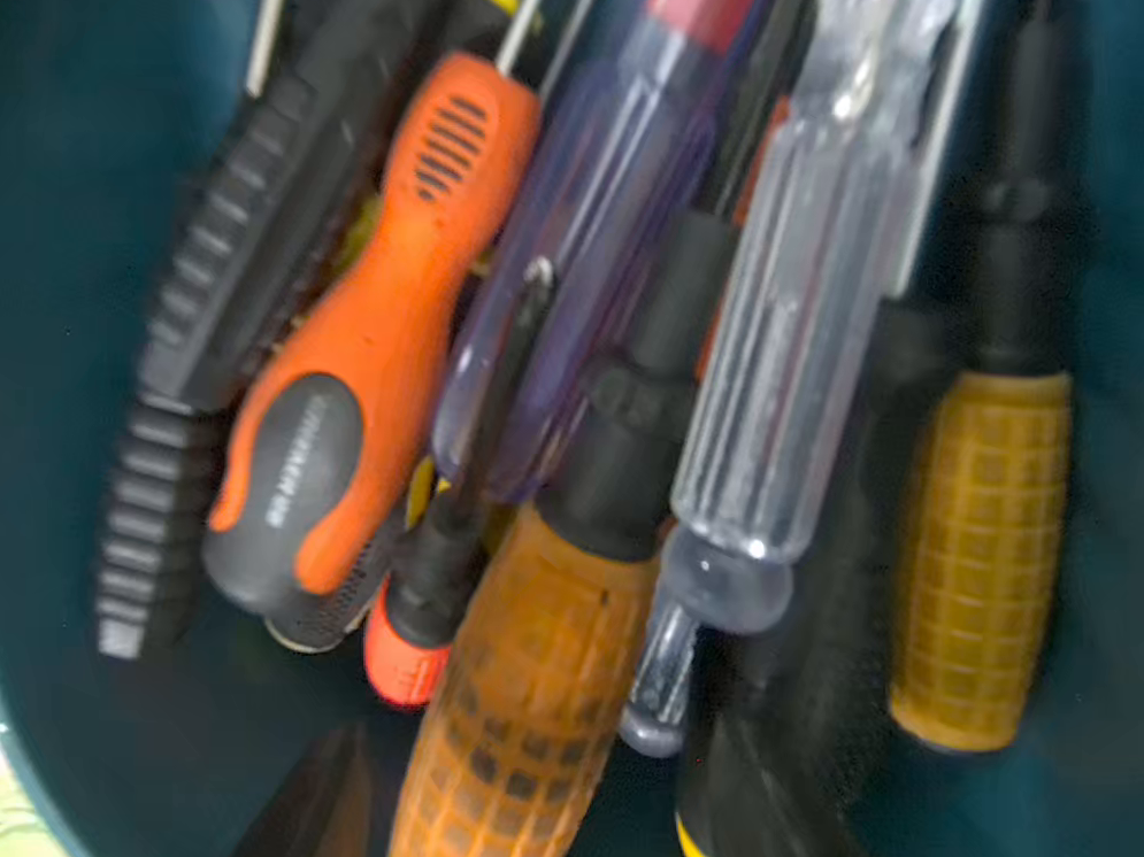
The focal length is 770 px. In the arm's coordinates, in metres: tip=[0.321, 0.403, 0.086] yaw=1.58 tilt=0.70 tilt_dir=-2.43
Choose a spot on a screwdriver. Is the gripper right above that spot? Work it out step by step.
Screwdriver: at (521, 719)
Spot straight below the gripper: (545, 762)
Error right in the image ≈ -0.003 m
Error up in the image ≈ 0.005 m
Image right, in the arm's axes = (cos(yaw), sin(yaw)) = (cos(1.58), sin(1.58)) = (-0.009, 1.000)
Image up, in the arm's axes = (-sin(yaw), cos(yaw)) = (-1.000, -0.009)
Move = error right × image right + error up × image up = -0.003 × (-0.009, 1.000) + 0.005 × (-1.000, -0.009) = (-0.005, -0.003) m
New position = tip + move = (0.321, 0.403) + (-0.005, -0.003) = (0.316, 0.400) m
Length of the move = √((-0.005)² + (-0.003)²) = 0.006 m
Lined up (within 0.02 m)? 0.006 < 0.02, so yes
